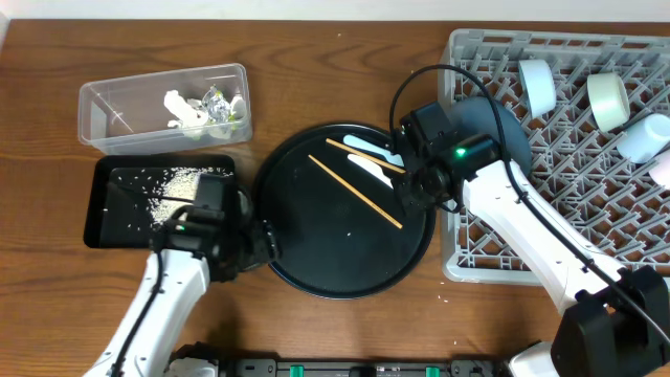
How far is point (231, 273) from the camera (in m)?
0.74
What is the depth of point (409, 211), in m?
0.73
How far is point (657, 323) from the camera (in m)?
0.43
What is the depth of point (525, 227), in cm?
48.7
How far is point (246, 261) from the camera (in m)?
0.72
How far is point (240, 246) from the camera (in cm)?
69.9
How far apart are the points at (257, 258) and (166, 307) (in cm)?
24.7
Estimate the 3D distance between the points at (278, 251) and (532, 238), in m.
0.40
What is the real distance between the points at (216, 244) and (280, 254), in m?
0.18
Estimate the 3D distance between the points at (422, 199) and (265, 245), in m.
0.25
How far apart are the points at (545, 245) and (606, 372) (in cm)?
12.2
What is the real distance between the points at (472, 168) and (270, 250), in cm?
34.1
